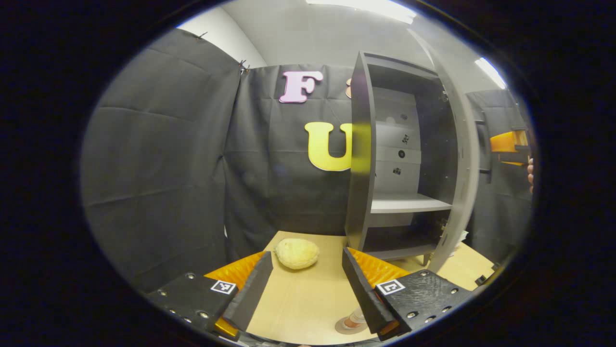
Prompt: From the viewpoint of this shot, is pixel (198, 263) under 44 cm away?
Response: no

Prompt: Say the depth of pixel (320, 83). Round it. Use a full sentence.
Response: Seen from the camera, pixel (320, 83) lies at a depth of 86 cm.

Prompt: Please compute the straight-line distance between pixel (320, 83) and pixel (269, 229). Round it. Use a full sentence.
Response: A string stretched from pixel (320, 83) to pixel (269, 229) would measure 115 cm.

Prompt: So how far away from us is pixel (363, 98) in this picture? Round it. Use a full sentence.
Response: Measured from the camera, pixel (363, 98) is 45 cm away.

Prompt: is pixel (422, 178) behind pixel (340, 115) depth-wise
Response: no

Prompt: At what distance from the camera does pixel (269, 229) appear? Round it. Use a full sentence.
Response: The distance between the lens and pixel (269, 229) is 92 cm.

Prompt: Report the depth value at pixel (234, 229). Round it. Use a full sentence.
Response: The distance from the camera to pixel (234, 229) comes out to 90 cm.

